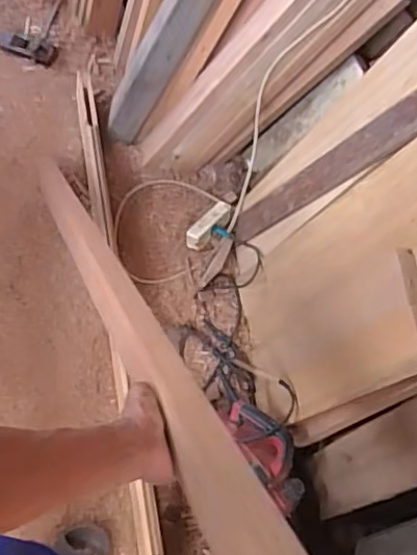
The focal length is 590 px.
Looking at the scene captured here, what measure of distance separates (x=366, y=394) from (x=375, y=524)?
0.484 metres

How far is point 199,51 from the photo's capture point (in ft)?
4.840

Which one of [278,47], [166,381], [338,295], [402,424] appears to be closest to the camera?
[166,381]

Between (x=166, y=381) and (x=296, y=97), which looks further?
(x=296, y=97)

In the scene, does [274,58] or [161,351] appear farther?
[274,58]

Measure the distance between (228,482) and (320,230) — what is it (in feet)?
2.691

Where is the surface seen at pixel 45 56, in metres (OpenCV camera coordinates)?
(-0.502, -0.683, 1.841)

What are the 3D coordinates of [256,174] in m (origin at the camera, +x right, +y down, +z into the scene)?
(0.140, -0.299, 1.702)

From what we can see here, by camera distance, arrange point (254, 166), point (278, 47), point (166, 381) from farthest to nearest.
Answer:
point (254, 166) → point (278, 47) → point (166, 381)

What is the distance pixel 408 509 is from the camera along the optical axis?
3.986 feet

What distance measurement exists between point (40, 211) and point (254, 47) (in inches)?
27.69

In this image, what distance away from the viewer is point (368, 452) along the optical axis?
3.685 ft

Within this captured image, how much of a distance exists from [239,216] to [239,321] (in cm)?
27.7

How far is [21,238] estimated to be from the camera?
157.1cm

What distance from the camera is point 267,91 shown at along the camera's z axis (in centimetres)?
148.1

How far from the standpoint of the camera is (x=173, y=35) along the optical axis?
1.505 metres

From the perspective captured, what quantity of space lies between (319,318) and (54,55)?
3.947 feet

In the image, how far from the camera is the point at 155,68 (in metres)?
1.541

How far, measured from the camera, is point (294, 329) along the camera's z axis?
1.324 m

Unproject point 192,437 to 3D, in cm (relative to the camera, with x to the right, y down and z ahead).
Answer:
(-1.5, 16.0, 59.4)

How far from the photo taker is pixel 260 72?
56.12 inches

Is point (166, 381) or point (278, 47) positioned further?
point (278, 47)

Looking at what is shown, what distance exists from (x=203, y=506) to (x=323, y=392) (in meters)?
0.644
